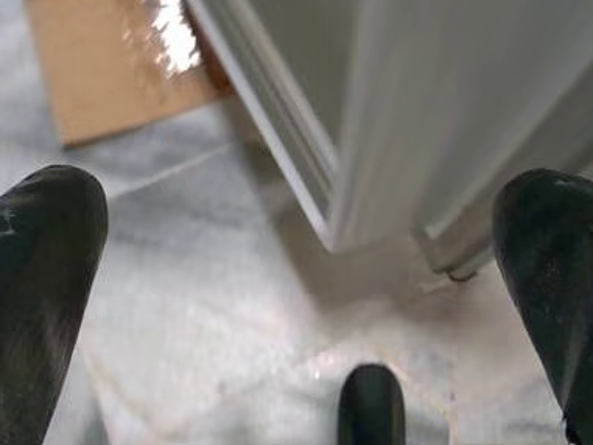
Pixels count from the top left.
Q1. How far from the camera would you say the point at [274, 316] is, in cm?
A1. 73.1cm

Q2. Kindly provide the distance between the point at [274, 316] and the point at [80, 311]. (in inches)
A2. 25.5in

